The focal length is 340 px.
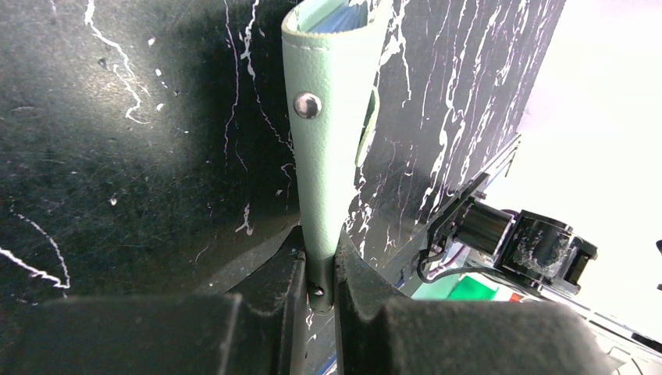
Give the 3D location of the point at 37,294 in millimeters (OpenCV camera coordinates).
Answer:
(-76, 27, 87)

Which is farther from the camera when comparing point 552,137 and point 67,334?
point 552,137

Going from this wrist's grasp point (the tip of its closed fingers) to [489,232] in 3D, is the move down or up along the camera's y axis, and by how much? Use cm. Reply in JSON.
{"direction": "down", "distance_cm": 3.5}

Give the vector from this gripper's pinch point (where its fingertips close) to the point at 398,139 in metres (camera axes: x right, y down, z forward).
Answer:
(0.051, -0.052, 0.076)

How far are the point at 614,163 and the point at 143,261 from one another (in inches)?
28.01

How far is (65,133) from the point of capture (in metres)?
0.079

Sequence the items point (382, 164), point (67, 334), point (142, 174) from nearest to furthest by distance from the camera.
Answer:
1. point (67, 334)
2. point (142, 174)
3. point (382, 164)

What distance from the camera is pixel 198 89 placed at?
0.329ft

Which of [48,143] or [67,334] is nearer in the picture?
[67,334]

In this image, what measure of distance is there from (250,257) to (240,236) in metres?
0.015

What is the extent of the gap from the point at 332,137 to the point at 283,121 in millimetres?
57

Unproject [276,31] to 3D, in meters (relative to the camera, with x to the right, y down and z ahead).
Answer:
(-0.016, -0.054, 0.114)

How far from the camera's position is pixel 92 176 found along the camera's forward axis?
0.087 meters

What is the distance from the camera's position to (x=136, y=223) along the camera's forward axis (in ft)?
0.334

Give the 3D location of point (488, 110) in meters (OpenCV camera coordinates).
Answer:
(0.189, -0.093, 0.388)

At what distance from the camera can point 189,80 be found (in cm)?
9.7

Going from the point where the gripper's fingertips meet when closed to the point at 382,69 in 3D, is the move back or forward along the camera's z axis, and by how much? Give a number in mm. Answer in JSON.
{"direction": "forward", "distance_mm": 26}

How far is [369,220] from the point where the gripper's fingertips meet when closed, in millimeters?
97

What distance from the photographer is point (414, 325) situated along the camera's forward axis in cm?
3.2

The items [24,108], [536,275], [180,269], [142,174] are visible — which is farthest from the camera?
[536,275]

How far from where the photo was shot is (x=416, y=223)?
33.7 cm

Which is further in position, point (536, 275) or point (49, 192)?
point (536, 275)

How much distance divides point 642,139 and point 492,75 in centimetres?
37.4

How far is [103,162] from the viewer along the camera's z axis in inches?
3.45

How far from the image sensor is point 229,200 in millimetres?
128

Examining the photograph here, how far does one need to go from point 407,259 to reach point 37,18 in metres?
0.356

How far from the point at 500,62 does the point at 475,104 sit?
0.190ft
